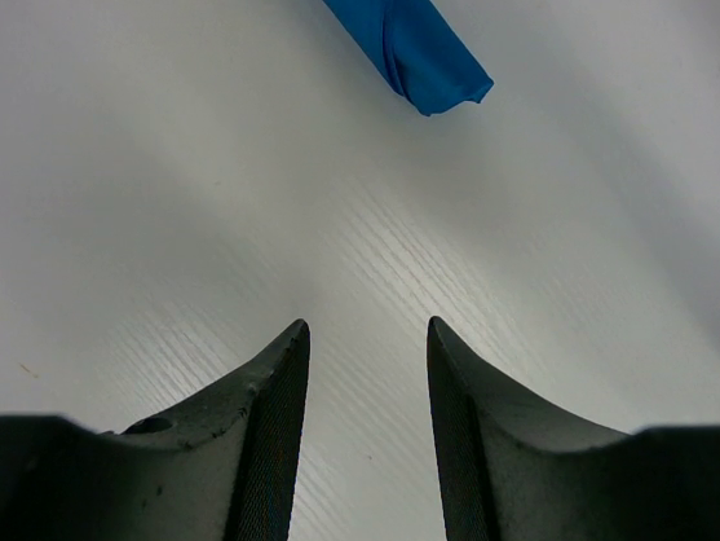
**At which pixel can you see a rolled blue napkin, and how far away, in inches?**
(393, 26), 8.3 inches

